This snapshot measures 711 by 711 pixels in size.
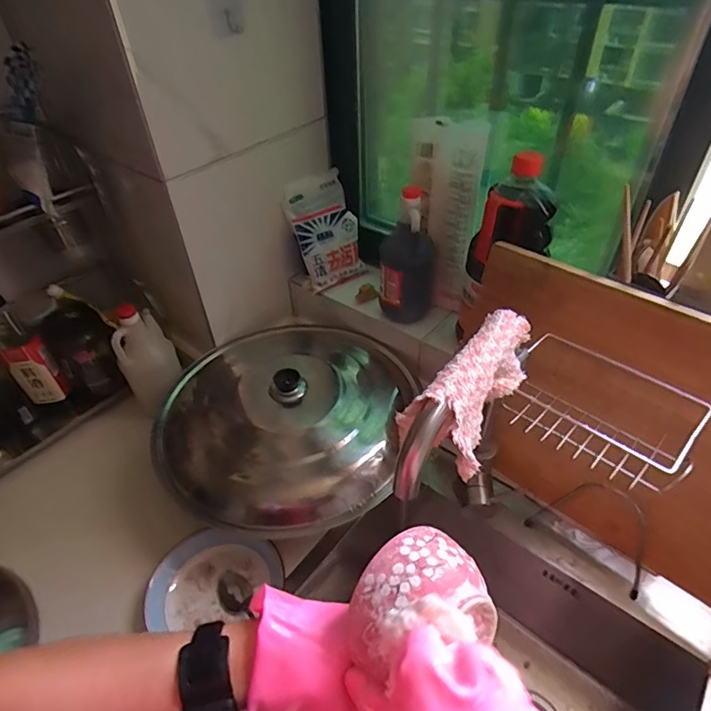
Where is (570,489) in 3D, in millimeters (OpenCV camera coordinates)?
(282, 176, 632)

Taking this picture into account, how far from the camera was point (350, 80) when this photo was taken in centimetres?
78.4

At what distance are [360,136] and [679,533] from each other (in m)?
0.77

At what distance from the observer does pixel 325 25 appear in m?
0.73

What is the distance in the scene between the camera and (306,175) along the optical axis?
840 mm

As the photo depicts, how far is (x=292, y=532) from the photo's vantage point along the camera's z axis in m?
0.59

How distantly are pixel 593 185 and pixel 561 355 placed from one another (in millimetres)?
357

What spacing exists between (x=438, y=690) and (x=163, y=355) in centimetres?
67.1

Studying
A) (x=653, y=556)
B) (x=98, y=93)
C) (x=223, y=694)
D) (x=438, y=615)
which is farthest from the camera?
(x=98, y=93)

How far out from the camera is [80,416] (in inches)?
32.66

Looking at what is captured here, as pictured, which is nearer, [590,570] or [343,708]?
[343,708]

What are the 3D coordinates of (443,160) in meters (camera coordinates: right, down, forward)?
(0.130, -0.285, 0.704)

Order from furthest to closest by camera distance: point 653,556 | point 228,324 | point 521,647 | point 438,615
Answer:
point 228,324 → point 521,647 → point 653,556 → point 438,615

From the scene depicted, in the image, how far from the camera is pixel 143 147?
2.444ft

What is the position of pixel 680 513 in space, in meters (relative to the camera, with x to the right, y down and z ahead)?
(0.376, 0.183, 0.555)

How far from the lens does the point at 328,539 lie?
26.10 inches

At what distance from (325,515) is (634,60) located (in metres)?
0.74

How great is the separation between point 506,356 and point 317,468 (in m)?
0.30

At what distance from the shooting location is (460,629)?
30.8 centimetres

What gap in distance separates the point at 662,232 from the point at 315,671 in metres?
0.58

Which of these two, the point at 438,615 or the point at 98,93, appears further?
the point at 98,93

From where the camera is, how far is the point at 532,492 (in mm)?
669

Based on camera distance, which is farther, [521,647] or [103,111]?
[521,647]
